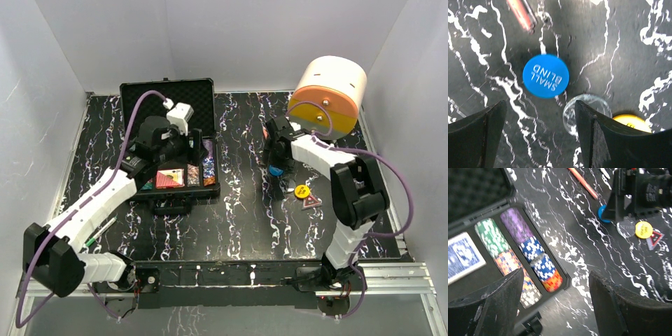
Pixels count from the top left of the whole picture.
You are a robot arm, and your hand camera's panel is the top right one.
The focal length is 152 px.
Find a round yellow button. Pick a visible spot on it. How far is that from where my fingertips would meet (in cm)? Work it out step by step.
Where the fingertips would meet: pixel (539, 103), depth ≈ 14.9 cm
Round yellow button: pixel (631, 122), depth ≈ 17.2 cm
Forward = object depth - fingertip depth = 17.2 - 14.9 = 2.3 cm
Right of the fingertips ≈ 10.4 cm
Down from the fingertips ≈ 2.5 cm
Distance = √(forward² + right² + down²) = √(2.3² + 10.4² + 2.5²) = 10.9 cm
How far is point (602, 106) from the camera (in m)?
0.178
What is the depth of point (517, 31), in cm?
15.0
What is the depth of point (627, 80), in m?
0.165
